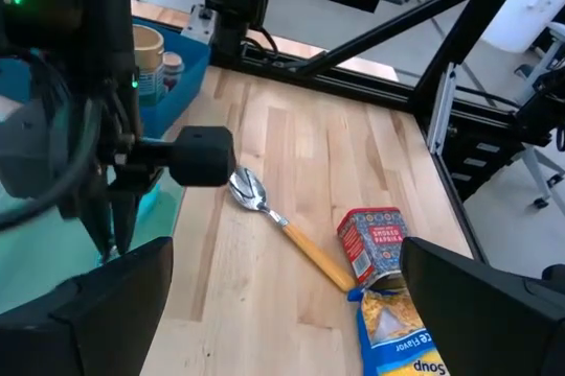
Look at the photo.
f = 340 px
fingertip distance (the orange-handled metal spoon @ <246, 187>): 28.1 cm.
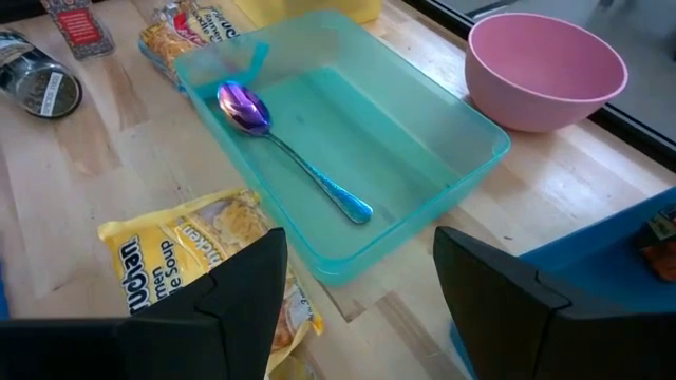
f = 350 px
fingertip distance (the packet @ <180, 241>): 17.2 cm.
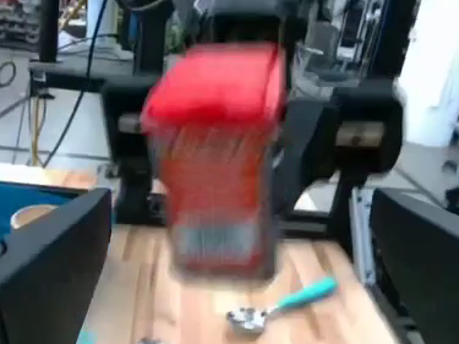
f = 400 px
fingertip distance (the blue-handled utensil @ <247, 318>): 43.1 cm.
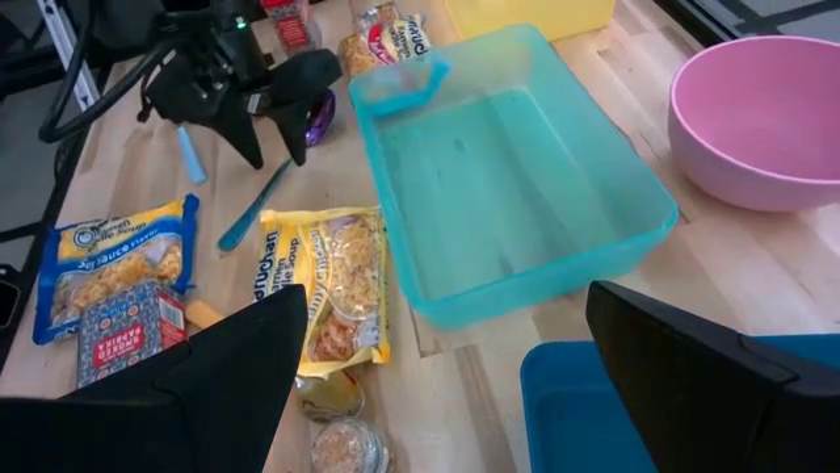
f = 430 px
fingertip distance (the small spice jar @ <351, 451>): 17.6 cm.
